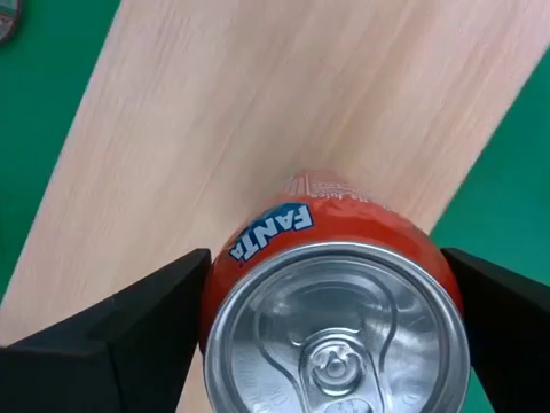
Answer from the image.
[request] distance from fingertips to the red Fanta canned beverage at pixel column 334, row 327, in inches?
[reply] The red Fanta canned beverage at pixel column 334, row 327 is 1.3 inches away.
